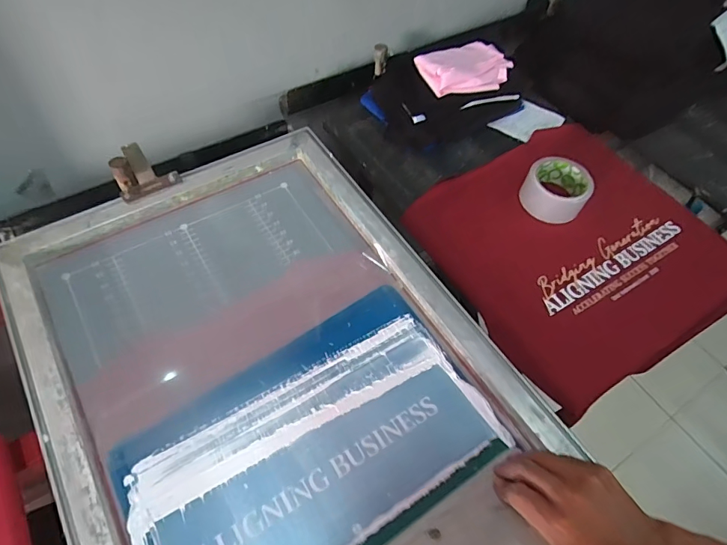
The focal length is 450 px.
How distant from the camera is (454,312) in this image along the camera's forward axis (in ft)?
1.829

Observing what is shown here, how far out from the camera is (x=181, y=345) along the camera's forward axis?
546mm

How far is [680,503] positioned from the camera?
129.7cm

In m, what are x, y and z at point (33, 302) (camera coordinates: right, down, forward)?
(-0.390, 0.036, 0.534)

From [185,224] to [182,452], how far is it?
311 millimetres

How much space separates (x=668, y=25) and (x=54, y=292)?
41.81 inches

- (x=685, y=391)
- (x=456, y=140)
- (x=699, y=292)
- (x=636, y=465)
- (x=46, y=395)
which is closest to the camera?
(x=46, y=395)

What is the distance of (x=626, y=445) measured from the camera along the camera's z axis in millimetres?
1382

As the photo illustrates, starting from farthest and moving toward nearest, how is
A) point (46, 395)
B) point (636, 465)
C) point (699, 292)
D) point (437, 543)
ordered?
point (636, 465) → point (699, 292) → point (46, 395) → point (437, 543)

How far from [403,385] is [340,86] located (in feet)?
1.852

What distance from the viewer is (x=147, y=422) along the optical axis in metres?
0.498

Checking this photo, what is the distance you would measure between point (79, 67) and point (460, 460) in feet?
2.350

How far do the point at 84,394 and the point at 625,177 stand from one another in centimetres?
79.0

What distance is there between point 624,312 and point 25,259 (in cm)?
78.9

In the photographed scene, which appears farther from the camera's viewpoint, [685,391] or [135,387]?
[685,391]

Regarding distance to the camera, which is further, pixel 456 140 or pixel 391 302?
pixel 456 140

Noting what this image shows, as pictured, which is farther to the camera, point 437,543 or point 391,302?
point 391,302

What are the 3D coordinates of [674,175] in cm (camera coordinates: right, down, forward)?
(53.9, -16.8, 78.5)

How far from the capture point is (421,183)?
2.301 feet

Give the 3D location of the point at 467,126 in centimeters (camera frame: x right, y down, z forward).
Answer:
(16.9, -23.7, 73.6)

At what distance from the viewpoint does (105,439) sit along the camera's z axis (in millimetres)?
483

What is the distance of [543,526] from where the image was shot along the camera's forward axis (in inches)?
14.42

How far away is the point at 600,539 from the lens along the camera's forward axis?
358 millimetres
